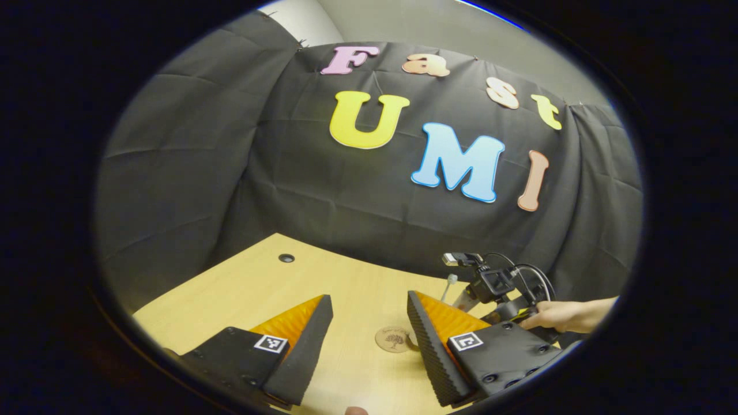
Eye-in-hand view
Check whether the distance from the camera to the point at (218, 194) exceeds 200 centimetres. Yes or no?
no
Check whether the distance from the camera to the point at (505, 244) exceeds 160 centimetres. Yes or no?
no
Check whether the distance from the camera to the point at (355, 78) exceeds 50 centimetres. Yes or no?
yes
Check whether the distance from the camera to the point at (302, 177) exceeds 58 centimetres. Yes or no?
yes
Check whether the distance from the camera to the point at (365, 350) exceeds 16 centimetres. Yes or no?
yes
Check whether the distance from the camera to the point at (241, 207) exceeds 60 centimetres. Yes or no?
yes
